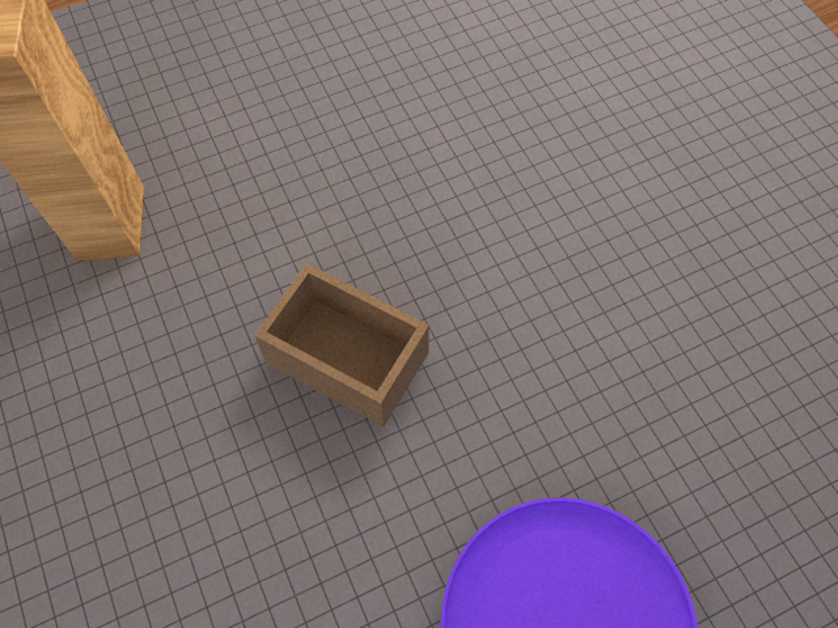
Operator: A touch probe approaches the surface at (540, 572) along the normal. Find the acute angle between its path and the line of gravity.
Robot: 0 degrees
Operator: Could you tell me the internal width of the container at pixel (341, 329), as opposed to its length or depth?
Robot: 4.6 centimeters
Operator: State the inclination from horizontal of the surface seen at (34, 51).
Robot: 90 degrees
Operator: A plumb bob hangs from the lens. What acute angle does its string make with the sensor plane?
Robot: 64 degrees
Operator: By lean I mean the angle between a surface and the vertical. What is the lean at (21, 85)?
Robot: 0 degrees
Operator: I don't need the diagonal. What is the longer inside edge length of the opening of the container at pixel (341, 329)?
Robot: 7.7 centimeters
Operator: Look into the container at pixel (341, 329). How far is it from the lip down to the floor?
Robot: 3.8 centimeters
